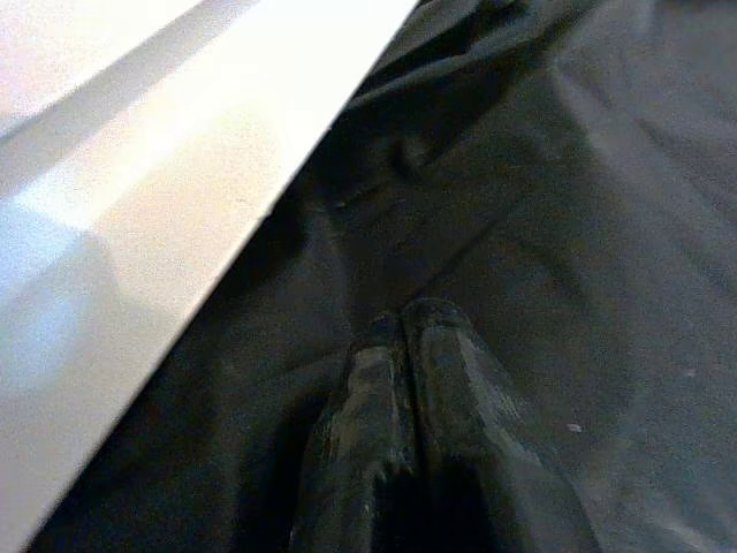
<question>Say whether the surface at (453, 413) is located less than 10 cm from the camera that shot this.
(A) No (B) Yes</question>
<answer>B</answer>
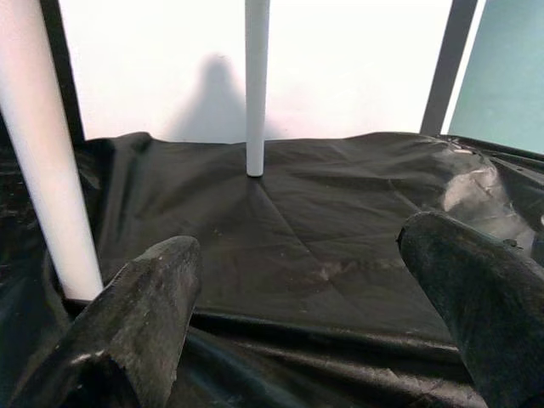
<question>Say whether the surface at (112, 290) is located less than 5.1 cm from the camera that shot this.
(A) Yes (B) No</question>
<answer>B</answer>
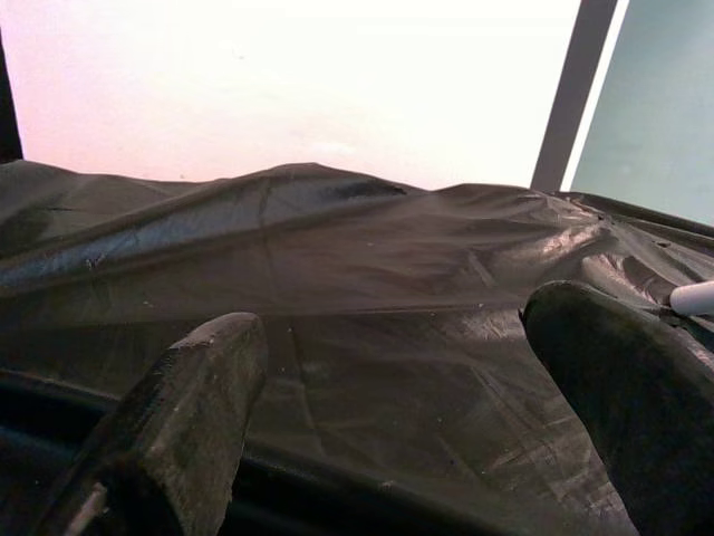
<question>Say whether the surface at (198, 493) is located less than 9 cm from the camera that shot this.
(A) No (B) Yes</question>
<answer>B</answer>
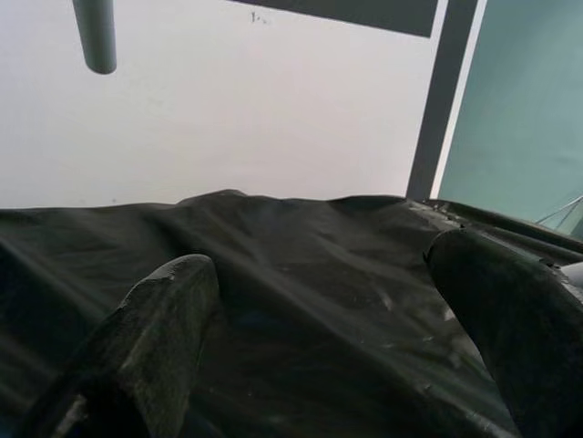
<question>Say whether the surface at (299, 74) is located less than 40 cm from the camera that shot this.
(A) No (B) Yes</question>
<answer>A</answer>
